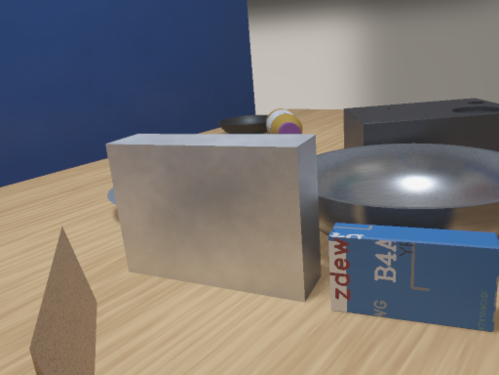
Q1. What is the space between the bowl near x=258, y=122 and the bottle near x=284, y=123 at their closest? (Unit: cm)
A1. 1.1 centimeters

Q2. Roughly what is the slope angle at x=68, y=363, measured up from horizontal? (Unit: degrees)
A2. 79 degrees

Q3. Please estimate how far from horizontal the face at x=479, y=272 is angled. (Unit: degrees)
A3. 90 degrees

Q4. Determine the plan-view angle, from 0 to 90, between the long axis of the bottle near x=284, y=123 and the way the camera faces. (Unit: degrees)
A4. 3 degrees

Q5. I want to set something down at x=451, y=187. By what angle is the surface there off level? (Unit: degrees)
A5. 43 degrees

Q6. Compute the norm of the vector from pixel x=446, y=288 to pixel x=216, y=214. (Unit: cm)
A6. 12.7 centimeters

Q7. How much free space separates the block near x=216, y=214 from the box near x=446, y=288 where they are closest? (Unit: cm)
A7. 1.5 centimeters

